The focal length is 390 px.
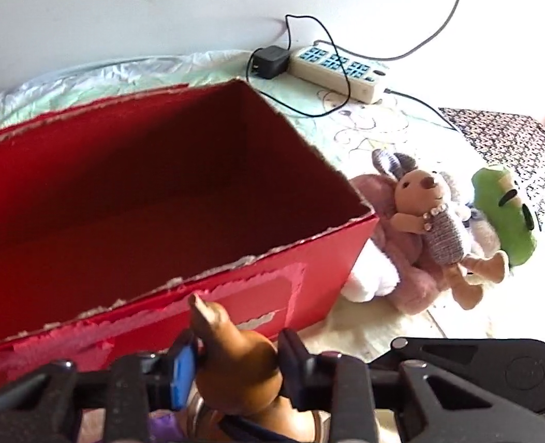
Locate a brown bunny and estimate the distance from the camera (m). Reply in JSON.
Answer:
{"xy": [433, 221], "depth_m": 0.338}

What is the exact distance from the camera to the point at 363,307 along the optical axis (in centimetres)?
34.0

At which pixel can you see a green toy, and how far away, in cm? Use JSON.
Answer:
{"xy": [505, 216], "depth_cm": 39.2}

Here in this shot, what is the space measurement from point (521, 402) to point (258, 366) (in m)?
0.11

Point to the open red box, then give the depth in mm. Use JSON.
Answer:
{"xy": [128, 221], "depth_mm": 363}

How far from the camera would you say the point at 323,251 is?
0.746ft

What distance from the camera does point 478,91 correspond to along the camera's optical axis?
37.53 inches

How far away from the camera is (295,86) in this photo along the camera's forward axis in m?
0.61

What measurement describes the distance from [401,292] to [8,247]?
37.6 centimetres

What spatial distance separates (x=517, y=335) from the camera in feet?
1.11

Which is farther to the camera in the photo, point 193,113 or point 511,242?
point 511,242

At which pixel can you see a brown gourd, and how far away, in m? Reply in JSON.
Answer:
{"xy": [239, 366], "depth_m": 0.122}

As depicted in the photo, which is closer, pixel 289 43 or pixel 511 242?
pixel 511 242

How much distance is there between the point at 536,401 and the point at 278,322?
0.19m

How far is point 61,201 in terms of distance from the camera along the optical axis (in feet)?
1.04

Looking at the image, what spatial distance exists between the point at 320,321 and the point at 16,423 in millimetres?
287

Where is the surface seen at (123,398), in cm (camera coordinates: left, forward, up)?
(3.1, 7.2, -3.8)

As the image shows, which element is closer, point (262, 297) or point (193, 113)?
point (262, 297)

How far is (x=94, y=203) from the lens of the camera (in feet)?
1.12

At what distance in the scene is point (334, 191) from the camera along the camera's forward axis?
26.3 centimetres

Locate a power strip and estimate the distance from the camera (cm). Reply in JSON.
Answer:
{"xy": [335, 70], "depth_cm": 60.3}

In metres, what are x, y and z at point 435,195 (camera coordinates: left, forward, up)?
(-0.154, 0.341, 0.025)
